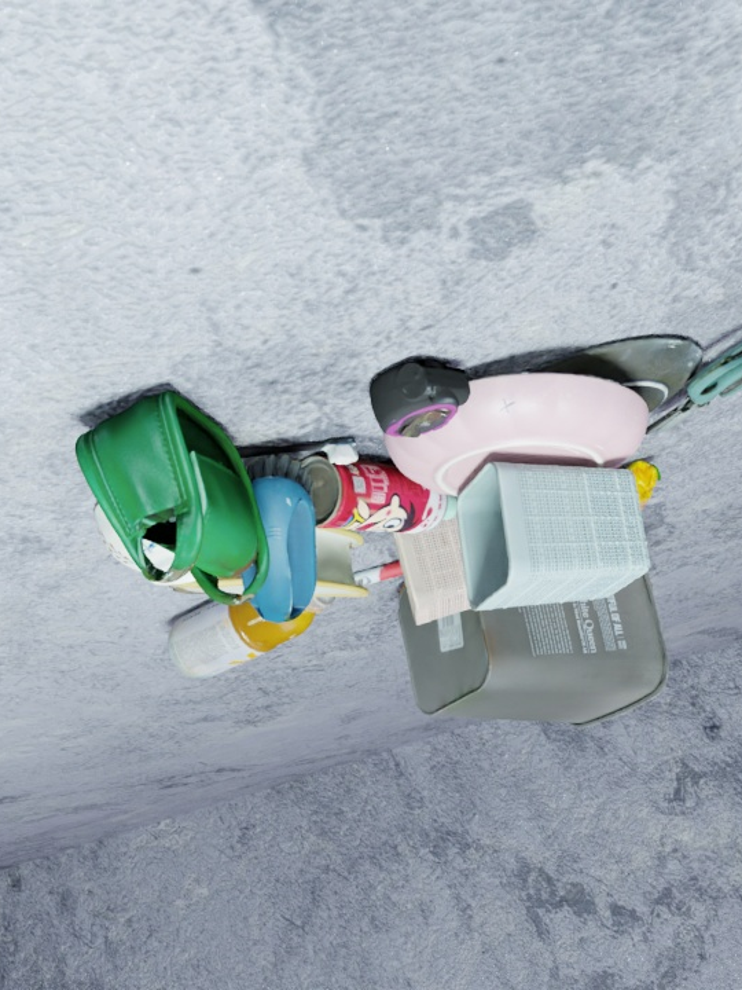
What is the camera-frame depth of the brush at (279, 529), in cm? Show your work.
Edge pixels: (281, 456), (286, 621)
Physical size across the line of sight ~ 11.6 cm
Apparent size = sqrt((286 - 281)**2 + (621 - 456)**2) = 165 px
Focal length ~ 1260 px
Depth = focal length * physical size / apparent size = 1260 * 11.6 / 165 = 88.6 cm
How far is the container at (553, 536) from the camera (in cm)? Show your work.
Edge pixels: (460, 536), (646, 536)
Physical size across the line of sight ~ 13.3 cm
Apparent size = 646 - 460 = 186 px
Depth = focal length * physical size / apparent size = 1260 * 13.3 / 186 = 90.1 cm
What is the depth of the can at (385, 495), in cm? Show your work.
Edge pixels: (307, 491), (447, 499)
Physical size across the line of sight ~ 10.8 cm
Apparent size = sqrt((447 - 307)**2 + (499 - 491)**2) = 140 px
Depth = focal length * physical size / apparent size = 1260 * 10.8 / 140 = 97.2 cm
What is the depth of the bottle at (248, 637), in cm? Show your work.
Edge pixels: (176, 668), (316, 608)
Physical size across the line of sight ~ 14.8 cm
Apparent size = sqrt((316 - 176)**2 + (668 - 608)**2) = 152 px
Depth = focal length * physical size / apparent size = 1260 * 14.8 / 152 = 122.7 cm
